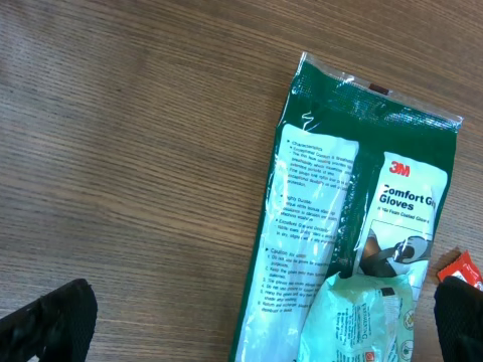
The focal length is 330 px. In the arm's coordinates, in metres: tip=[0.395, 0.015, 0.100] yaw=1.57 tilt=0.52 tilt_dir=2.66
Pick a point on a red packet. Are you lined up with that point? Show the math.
Red packet: pixel (461, 269)
Spot straight below the gripper: (219, 236)
Gap right in the image ≈ 0.184 m
Gap up in the image ≈ -0.032 m
Image right, in the arm's axes = (cos(yaw), sin(yaw)) = (cos(1.57), sin(1.57)) = (0.001, 1.000)
Image up, in the arm's axes = (-sin(yaw), cos(yaw)) = (-1.000, 0.001)
Move = gap right × image right + gap up × image up = 0.184 × (0.001, 1.000) + (-0.032) × (-1.000, 0.001) = (0.032, 0.184) m
Target = tip + move = (0.395, 0.015) + (0.032, 0.184) = (0.427, 0.199) m
Length of the move = √(0.032² + 0.184²) = 0.187 m
Lined up (within 0.02 m)? 0.187 ≥ 0.02, so no
